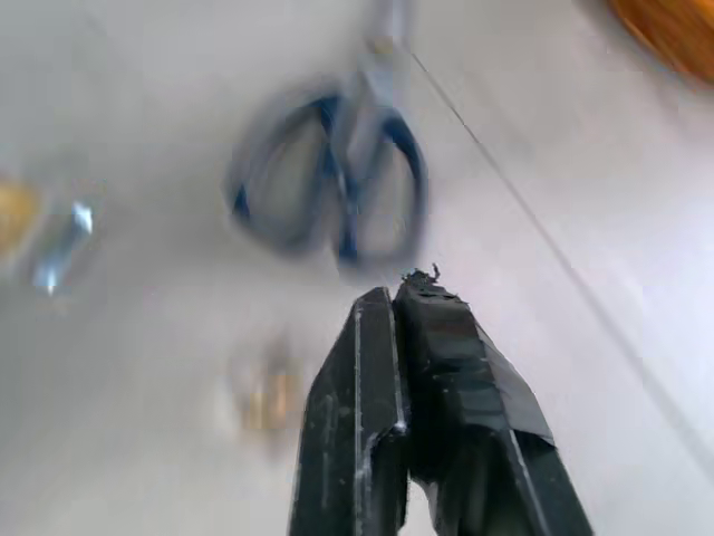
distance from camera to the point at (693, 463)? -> about 8.4 in
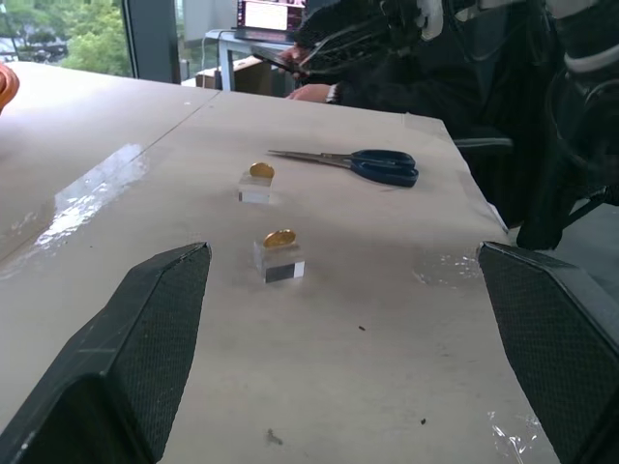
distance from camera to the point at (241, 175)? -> about 15.6 in
